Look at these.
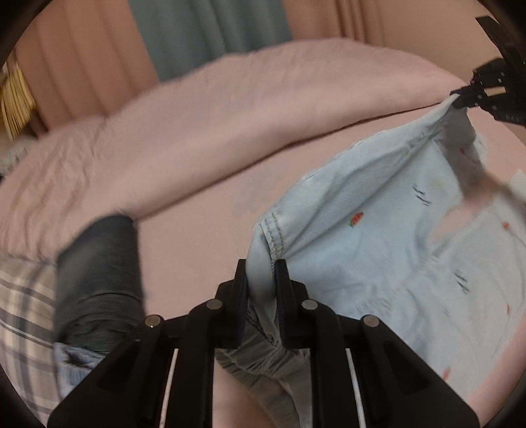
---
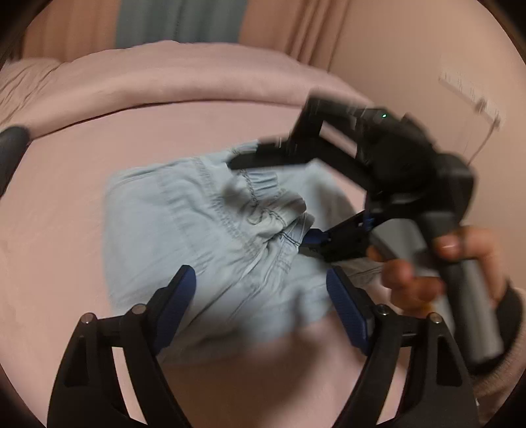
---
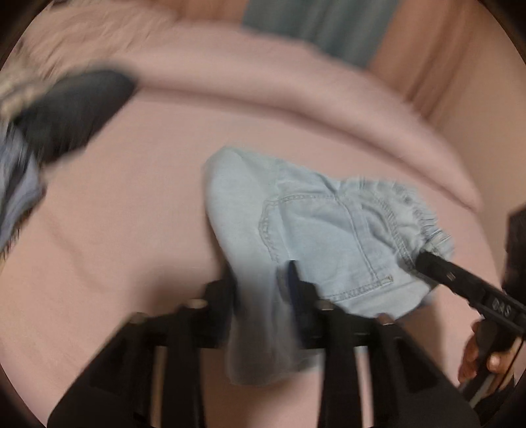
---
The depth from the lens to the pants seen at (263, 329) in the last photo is 10.8 cm.
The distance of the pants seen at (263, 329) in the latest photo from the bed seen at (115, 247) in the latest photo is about 12.8 cm.
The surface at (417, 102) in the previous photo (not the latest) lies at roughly 71.0 cm from the camera.
